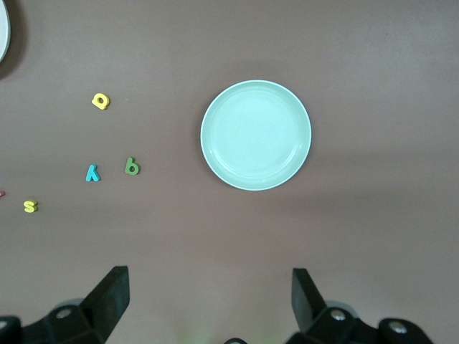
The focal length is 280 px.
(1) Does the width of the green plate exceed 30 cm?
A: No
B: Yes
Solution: A
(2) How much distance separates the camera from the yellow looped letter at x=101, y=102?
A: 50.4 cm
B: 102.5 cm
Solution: A
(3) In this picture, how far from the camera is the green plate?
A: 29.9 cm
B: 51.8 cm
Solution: B
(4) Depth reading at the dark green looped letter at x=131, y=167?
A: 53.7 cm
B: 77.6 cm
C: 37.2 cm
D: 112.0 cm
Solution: A
